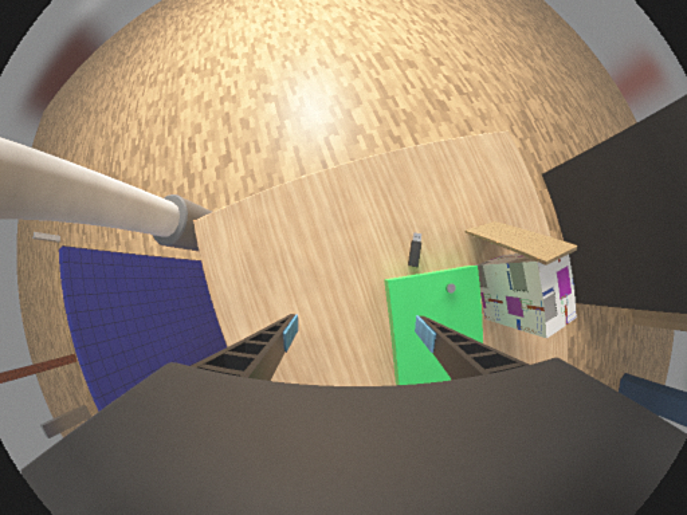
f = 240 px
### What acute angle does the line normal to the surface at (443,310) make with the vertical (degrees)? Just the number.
0

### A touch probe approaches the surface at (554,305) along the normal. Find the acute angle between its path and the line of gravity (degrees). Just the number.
0

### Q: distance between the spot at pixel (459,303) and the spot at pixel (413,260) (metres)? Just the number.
0.090

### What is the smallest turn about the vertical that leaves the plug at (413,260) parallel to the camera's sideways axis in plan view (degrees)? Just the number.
80

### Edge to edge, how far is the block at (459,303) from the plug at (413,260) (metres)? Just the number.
0.010

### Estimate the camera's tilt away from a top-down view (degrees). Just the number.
3

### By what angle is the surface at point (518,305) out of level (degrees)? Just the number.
90

